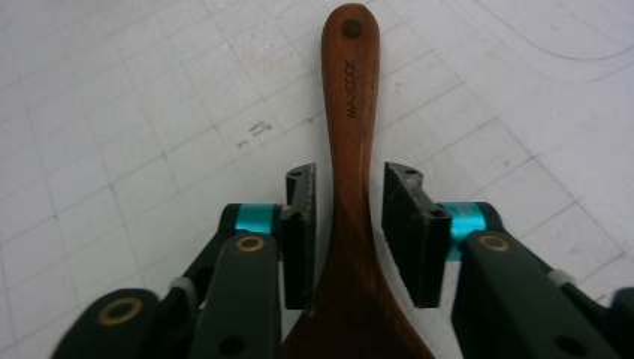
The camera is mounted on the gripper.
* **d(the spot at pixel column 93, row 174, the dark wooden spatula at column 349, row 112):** 11 centimetres
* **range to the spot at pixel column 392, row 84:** 13 centimetres
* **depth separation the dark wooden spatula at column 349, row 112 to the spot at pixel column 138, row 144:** 4 centimetres
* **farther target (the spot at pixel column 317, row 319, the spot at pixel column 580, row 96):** the spot at pixel column 580, row 96
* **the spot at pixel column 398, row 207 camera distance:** 8 centimetres
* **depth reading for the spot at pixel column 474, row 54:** 13 centimetres
